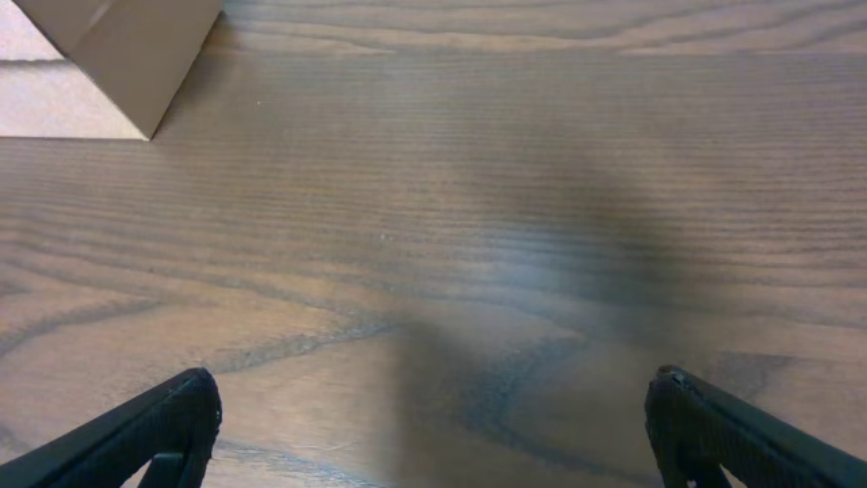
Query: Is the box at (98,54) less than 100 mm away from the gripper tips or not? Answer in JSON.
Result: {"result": false}
